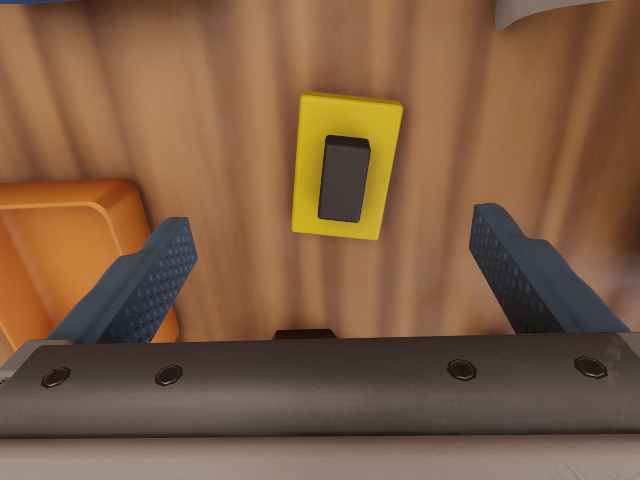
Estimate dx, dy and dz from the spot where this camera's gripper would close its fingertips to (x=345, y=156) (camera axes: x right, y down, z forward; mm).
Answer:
(8, -36, 28)

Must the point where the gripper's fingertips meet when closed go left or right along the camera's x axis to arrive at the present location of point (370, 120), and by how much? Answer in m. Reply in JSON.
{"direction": "right", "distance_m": 0.021}

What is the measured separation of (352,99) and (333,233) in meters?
0.073

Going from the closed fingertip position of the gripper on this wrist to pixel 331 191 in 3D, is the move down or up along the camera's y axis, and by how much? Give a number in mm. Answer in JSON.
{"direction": "up", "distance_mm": 21}

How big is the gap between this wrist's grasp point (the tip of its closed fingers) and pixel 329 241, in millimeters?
85

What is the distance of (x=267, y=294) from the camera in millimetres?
270

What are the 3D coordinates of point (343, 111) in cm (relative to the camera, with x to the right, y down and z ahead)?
(1.1, -6.2, 19.8)

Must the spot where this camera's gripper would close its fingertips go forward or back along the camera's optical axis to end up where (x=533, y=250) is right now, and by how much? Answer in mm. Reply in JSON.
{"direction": "back", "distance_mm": 42}

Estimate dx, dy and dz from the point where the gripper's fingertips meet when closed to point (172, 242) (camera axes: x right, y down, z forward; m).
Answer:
(-0.057, 0.004, -0.017)

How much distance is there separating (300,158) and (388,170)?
0.150ft

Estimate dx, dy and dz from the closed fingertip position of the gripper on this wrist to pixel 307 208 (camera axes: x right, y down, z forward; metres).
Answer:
(-0.011, -0.014, 0.060)

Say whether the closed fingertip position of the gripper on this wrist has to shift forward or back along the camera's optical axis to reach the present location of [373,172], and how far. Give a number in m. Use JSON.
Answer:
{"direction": "forward", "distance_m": 0.048}

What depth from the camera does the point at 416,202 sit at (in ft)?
0.769

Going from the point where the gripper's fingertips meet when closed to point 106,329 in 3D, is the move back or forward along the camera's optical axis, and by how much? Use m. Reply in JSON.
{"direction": "back", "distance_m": 0.059}

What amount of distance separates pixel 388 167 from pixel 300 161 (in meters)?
0.045

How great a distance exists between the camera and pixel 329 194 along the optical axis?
0.662 ft

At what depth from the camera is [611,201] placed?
9.03 inches

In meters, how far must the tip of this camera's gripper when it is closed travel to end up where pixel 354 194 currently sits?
0.044

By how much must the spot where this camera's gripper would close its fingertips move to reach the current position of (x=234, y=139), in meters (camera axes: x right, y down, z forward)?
(-0.050, -0.051, 0.057)

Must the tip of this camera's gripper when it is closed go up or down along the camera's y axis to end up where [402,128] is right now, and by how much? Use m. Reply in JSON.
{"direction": "up", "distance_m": 0.055}
